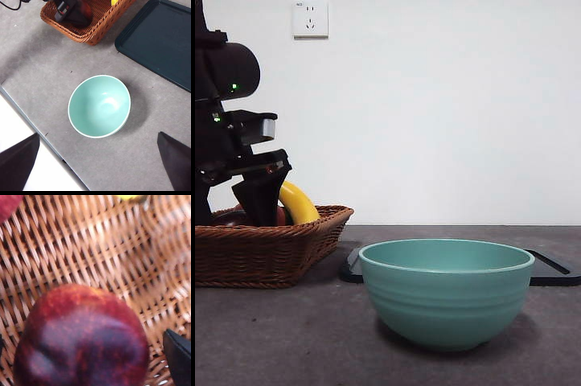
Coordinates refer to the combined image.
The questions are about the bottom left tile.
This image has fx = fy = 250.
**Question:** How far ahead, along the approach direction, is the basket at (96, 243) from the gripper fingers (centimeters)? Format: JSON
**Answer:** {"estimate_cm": 4.6}

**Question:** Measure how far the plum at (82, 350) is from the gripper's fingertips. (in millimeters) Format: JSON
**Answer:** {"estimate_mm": 31}

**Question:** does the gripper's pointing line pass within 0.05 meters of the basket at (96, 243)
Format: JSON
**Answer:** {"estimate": true}

